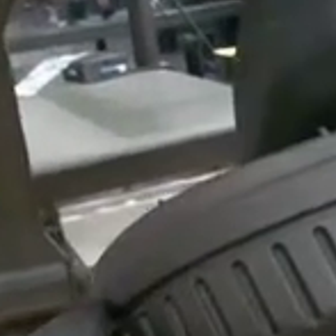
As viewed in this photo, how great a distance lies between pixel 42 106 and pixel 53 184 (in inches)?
14.75

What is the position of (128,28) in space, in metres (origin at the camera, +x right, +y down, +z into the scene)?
(-0.074, -0.269, 1.447)

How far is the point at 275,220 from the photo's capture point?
0.324 feet

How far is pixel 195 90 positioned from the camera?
121.7cm

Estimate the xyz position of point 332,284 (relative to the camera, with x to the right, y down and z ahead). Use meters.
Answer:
(0.021, 0.015, 0.095)

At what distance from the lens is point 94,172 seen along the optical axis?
36.40 inches

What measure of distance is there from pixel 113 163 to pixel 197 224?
2.731 ft

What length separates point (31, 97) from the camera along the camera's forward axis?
4.380ft

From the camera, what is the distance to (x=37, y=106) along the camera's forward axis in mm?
1259

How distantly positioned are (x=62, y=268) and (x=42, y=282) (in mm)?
18

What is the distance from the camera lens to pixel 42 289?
55.7cm

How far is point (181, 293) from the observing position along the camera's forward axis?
0.100 metres

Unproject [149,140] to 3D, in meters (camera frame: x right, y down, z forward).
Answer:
(-0.023, -0.034, 0.955)

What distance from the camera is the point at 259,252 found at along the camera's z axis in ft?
0.322

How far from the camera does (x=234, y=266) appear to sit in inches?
3.89
